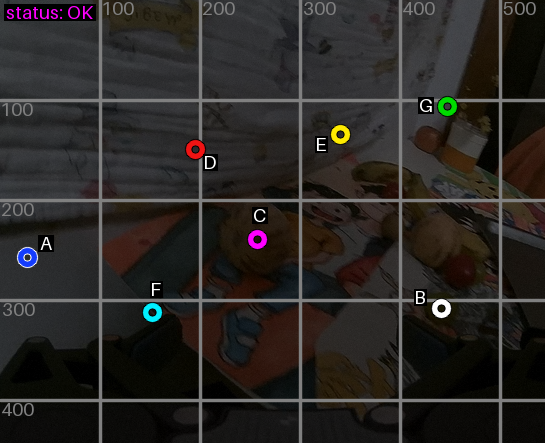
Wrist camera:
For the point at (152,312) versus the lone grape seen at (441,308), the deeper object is the lone grape seen at (441,308).
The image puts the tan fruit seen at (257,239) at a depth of 0.215 meters.
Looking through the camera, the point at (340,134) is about 0.372 meters away.
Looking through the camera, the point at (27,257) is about 0.173 meters away.
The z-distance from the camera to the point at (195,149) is 0.221 meters.
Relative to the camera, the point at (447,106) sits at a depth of 0.694 meters.
